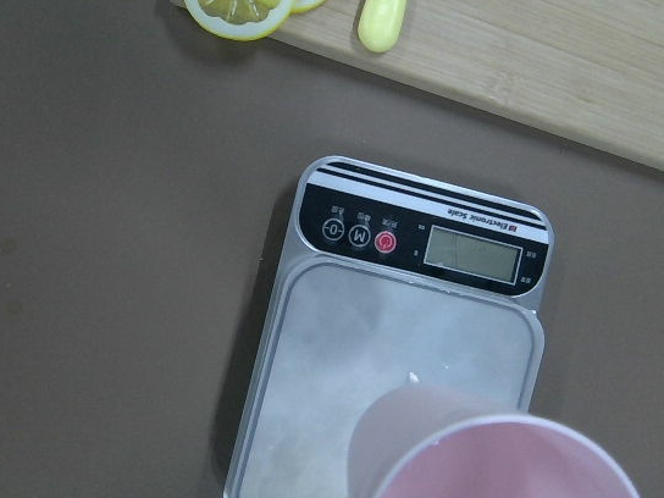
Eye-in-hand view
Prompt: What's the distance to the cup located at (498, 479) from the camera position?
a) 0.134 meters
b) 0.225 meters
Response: b) 0.225 meters

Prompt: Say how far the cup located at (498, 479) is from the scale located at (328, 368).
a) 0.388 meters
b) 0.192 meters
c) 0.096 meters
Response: c) 0.096 meters

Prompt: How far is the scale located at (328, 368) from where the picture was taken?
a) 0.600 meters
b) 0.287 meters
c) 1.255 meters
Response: b) 0.287 meters

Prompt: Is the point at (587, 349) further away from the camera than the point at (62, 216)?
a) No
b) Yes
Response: b) Yes

